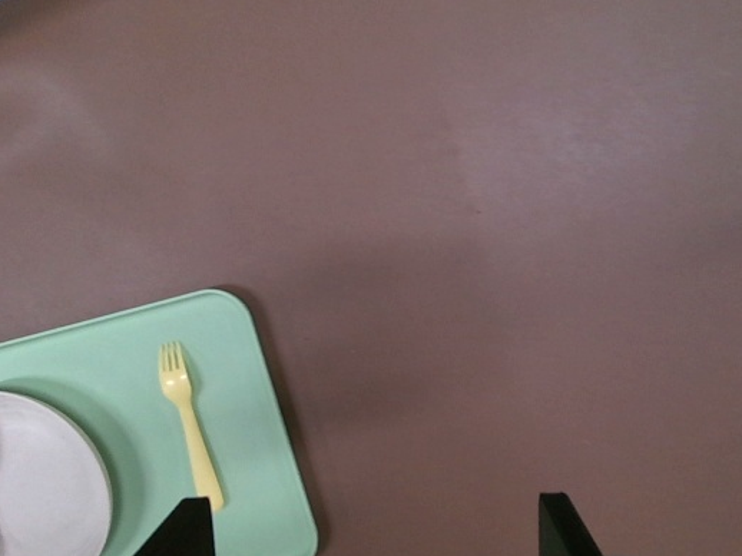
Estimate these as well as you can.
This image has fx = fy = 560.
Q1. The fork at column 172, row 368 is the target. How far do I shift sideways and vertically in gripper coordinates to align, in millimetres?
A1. 197 mm to the left, 37 mm down.

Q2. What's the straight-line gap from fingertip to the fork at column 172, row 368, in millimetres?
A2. 376 mm.

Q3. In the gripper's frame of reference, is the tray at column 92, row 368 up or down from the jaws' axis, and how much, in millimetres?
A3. 39 mm down.

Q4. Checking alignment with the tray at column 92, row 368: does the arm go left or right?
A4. Left.

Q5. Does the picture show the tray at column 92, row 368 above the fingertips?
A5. Yes.

